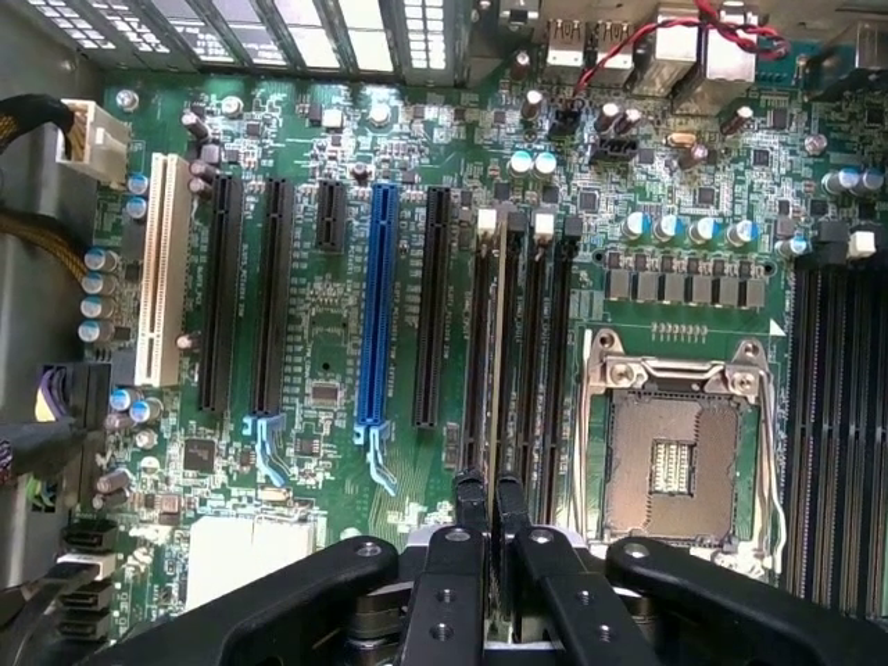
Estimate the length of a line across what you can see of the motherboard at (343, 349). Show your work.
Physical size ~ 27.3 cm
Edges: (90, 355), (792, 340)
Size in pixels = sqrt((792 - 90)**2 + (355 - 340)**2) = 702 px
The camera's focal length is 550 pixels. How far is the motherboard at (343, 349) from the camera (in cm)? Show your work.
Depth = focal length * physical size / size in pixels = 550 * 27.3 / 702 = 21.4 cm
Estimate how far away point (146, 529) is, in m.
0.211
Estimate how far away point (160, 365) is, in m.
0.198
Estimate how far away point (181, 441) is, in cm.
21.2
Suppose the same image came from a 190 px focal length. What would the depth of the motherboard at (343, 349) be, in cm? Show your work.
Depth = focal length * physical size / size in pixels = 190 * 27.3 / 702 = 7.4 cm
